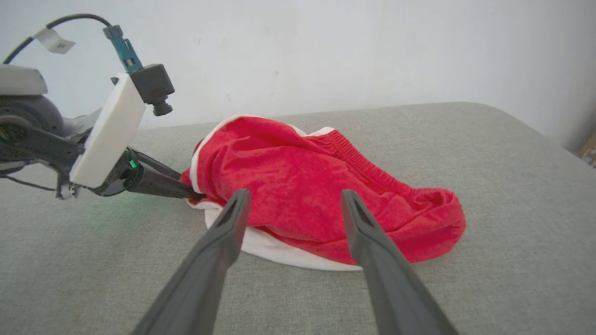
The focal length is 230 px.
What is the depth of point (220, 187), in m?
0.207
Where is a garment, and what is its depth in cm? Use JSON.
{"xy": [257, 155], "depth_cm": 20.6}
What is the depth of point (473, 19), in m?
0.465
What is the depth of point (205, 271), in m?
0.068
